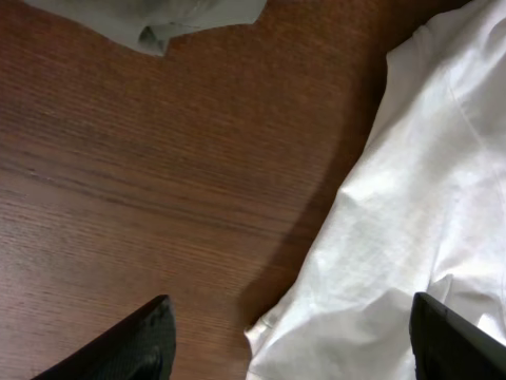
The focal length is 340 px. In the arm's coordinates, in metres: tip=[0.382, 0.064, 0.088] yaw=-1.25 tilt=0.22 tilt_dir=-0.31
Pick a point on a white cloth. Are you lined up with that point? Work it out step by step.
White cloth: pixel (480, 216)
Going straight down, the gripper lands at: (269, 203)
Error right in the image ≈ 0.110 m
Error up in the image ≈ -0.003 m
Image right, in the arm's axes = (cos(yaw), sin(yaw)) = (cos(-1.25), sin(-1.25)) = (0.315, -0.949)
Image up, in the arm's axes = (-sin(yaw), cos(yaw)) = (0.949, 0.315)
Move = error right × image right + error up × image up = 0.110 × (0.315, -0.949) + (-0.003) × (0.949, 0.315) = (0.032, -0.105) m
Goal = tip + move = (0.382, 0.064) + (0.032, -0.105) = (0.414, -0.041) m
Length of the move = √(0.032² + (-0.105)²) = 0.110 m
Lined up (within 0.02 m)? 0.110 ≥ 0.02, so no
